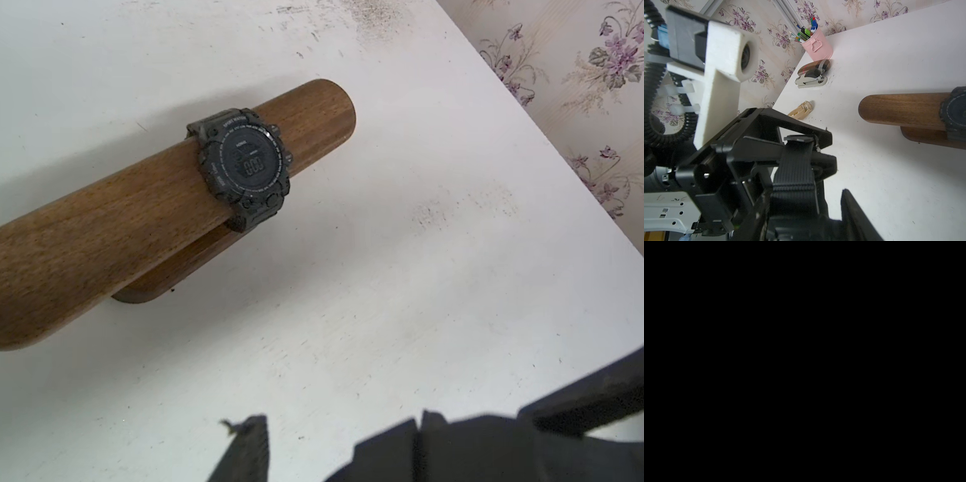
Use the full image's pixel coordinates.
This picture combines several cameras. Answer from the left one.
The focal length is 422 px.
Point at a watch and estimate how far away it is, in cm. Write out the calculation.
Location: (246, 168)
Edges: (206, 183), (285, 149)
Apparent size = sqrt((285 - 206)^2 + (183 - 149)^2) = 86 px
Physical size ≈ 5.0 cm
Depth = focal length * physical size / apparent size = 422 * 5.0 / 86 = 24.5 cm
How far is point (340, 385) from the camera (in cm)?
30.2
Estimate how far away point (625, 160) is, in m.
0.597
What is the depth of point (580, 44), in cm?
59.1
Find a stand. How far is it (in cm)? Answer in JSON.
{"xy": [116, 222], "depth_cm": 20.9}
